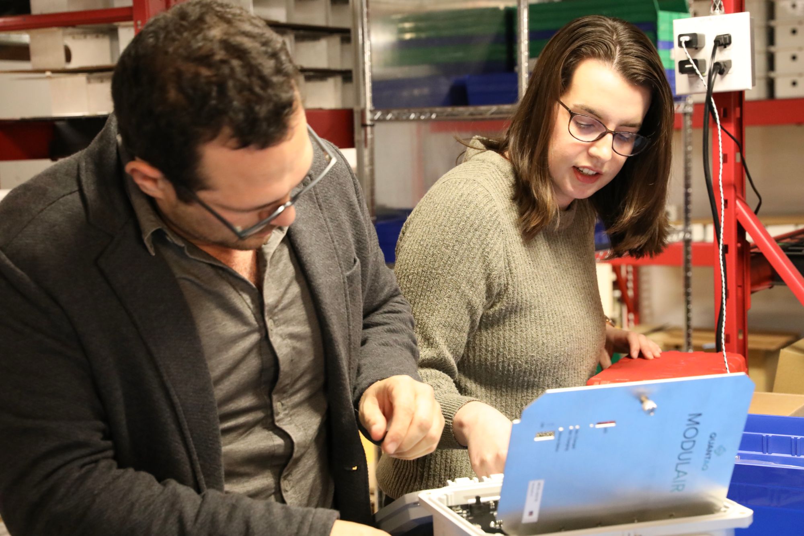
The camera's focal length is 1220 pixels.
Please report the distance between the lens and pixel (650, 90).
A) 4.9 ft B) 8.2 ft
-> A
Distance from the ribbed sweater sleeve @ (450, 279) to the man's eyeglasses @ (280, 207)?
A) 4.2 ft B) 2.1 ft C) 1.0 ft
-> C
What's the difference between how far the ribbed sweater sleeve @ (450, 279) is and how far the man's eyeglasses @ (280, 207) is from the camera?
A) 0.9 ft B) 1.5 ft
-> A
I want to know how far the black electrical cable @ (712, 191) is from the camera.
A) 5.6 ft B) 10.6 ft
-> A
What is the Euclidean distance between the white cord @ (722, 199) and the red plastic lid @ (668, 367)?
A) 0.4 ft B) 1.8 ft C) 0.7 ft D) 1.1 ft
-> D
What is the distance between the camera and the red plastic lid @ (668, 367)?
A) 5.0 ft B) 10.2 ft C) 20.9 ft
-> A
depth from camera for pixel (292, 257)
A) 5.8 ft B) 4.2 ft
-> B
Tell me the distance from the viewpoint to the white cord @ (722, 199).
A) 9.7 ft B) 5.7 ft
-> B
